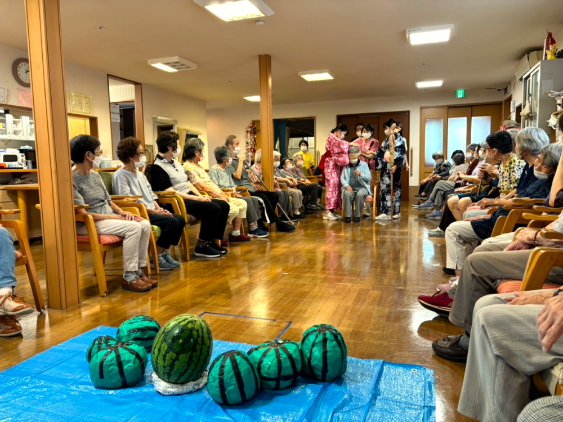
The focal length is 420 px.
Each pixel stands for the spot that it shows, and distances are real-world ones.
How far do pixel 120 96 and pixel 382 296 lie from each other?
859 centimetres

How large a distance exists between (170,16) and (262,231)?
276cm

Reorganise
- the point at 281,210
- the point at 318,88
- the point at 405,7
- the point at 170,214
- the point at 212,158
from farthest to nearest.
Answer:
the point at 212,158 > the point at 318,88 > the point at 281,210 > the point at 405,7 > the point at 170,214

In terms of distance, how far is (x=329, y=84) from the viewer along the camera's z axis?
29.4 ft

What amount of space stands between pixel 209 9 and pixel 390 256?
320cm

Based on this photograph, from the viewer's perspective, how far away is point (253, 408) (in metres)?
1.44

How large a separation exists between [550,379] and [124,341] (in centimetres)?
143

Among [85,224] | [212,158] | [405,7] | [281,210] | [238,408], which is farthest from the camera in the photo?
[212,158]

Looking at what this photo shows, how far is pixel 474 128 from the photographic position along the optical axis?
34.2 feet

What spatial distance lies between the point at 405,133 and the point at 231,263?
8.19m

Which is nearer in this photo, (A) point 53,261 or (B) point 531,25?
(A) point 53,261

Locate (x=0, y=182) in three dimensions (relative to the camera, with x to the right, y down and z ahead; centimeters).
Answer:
(-332, -34, 495)

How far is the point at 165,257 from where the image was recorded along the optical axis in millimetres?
3680

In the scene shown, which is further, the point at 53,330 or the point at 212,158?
the point at 212,158

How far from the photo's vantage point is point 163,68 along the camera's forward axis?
7.19 m

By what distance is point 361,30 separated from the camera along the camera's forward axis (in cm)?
544

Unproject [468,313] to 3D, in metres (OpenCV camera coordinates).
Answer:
(0.77, 0.42, 1.72)

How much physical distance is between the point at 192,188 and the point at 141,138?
5052mm

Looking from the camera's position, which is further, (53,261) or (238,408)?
(53,261)

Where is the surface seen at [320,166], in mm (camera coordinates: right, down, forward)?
(936, -1073, 10180)

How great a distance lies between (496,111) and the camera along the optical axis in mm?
10188

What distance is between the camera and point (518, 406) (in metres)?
1.11

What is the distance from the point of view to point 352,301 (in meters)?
2.69
